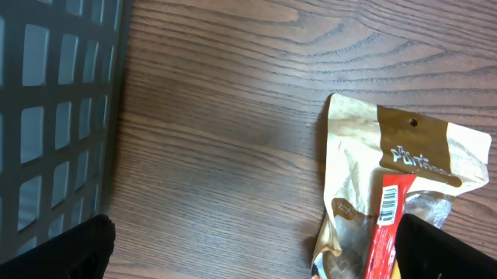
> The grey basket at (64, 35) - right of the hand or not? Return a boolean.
false
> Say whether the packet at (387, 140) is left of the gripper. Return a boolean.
false
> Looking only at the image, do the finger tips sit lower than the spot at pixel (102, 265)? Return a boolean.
false
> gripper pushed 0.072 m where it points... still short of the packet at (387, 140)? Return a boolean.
true
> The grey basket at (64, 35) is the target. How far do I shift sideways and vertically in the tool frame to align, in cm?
9.5 cm to the left; 6.4 cm up
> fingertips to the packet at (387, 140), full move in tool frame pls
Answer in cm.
11.9 cm to the right; 2.2 cm down; 12.3 cm forward
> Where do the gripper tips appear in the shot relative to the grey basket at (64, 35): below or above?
below
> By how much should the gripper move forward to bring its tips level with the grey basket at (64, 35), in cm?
7.0 cm
